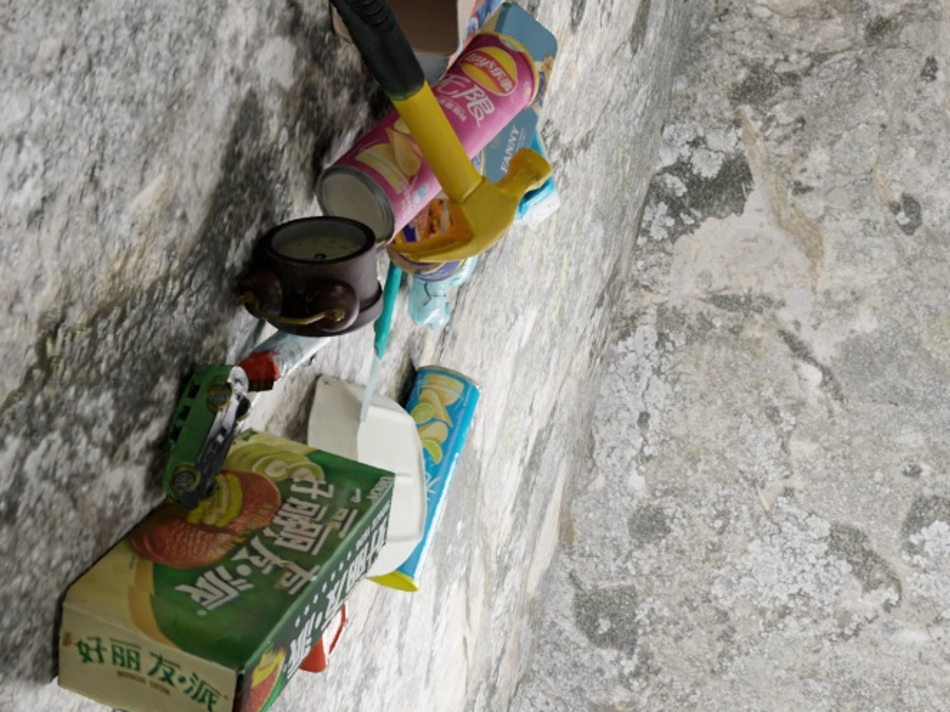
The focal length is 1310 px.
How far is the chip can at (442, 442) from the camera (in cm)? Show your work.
Edges: (450, 369), (387, 587)
Real size parallel to the image plane ~ 22.1 cm
Size in the image = sqrt((450 - 387)**2 + (587 - 369)**2) = 227 px
Distance from the camera = focal length * real size / size in the image = 1310 * 22.1 / 227 = 127.5 cm
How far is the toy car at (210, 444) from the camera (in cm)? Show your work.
Edges: (232, 365), (171, 500)
Real size parallel to the image plane ~ 9.0 cm
Size in the image = sqrt((232 - 171)**2 + (500 - 365)**2) = 148 px
Distance from the camera = focal length * real size / size in the image = 1310 * 9.0 / 148 = 79.7 cm
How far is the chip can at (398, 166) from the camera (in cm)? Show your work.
Edges: (333, 216), (518, 42)
Real size parallel to the image plane ~ 19.0 cm
Size in the image = sqrt((518 - 333)**2 + (216 - 42)**2) = 254 px
Distance from the camera = focal length * real size / size in the image = 1310 * 19.0 / 254 = 98.0 cm
